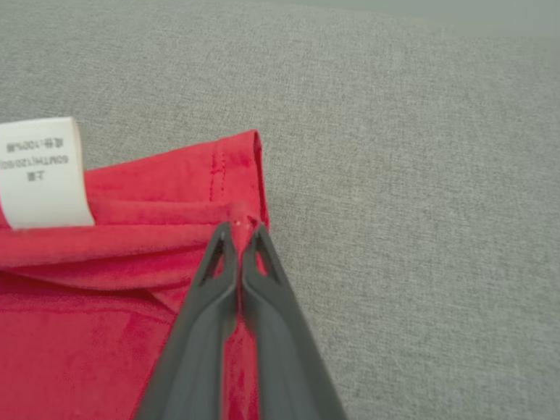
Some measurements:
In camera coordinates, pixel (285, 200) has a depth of 7.3 in.
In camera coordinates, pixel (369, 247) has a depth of 7.0 in.
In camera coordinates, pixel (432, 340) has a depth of 6.2 in.
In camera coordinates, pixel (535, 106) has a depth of 9.9 in.
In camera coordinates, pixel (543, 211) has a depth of 8.0 in.
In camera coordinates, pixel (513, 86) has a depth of 10.3 in.
